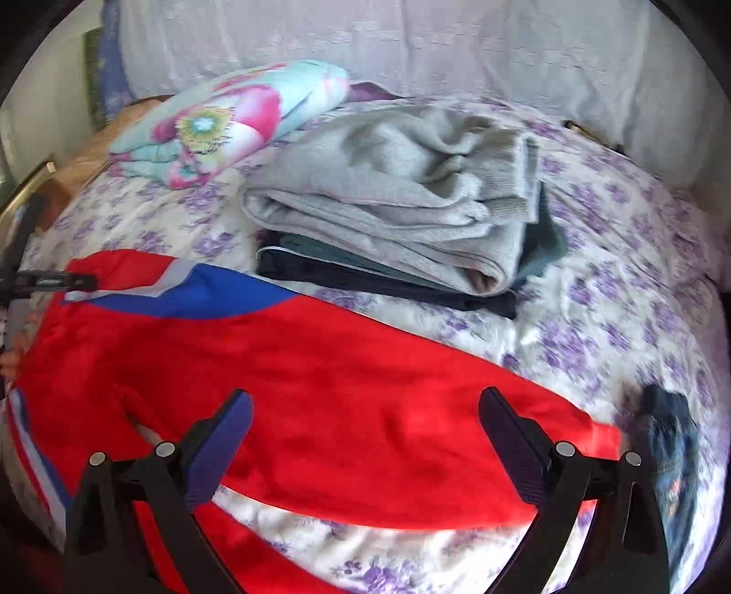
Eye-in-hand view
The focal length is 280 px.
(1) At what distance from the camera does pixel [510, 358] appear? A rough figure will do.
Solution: 8 inches
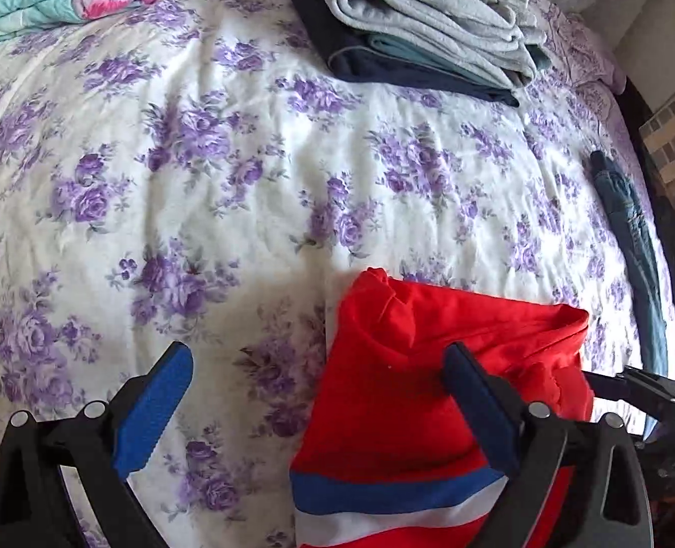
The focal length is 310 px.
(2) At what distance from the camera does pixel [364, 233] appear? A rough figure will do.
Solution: 7 inches
